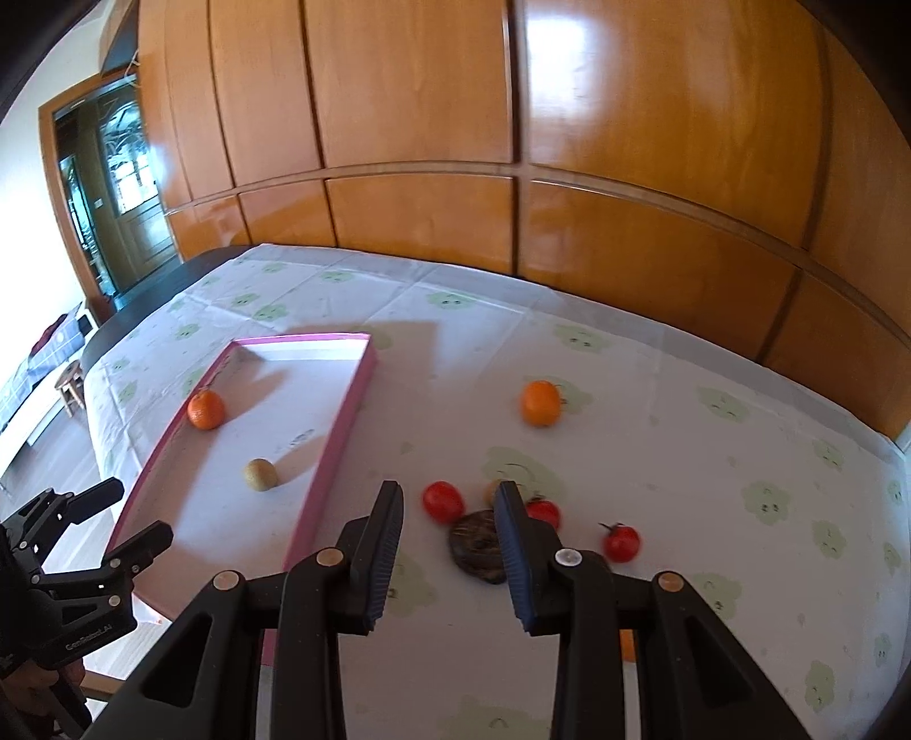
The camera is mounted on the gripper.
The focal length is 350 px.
Compute the position of the orange mandarin relative to the camera in m. Axis convention: x right, y down, z forward. Answer: (0.075, 0.005, 0.281)
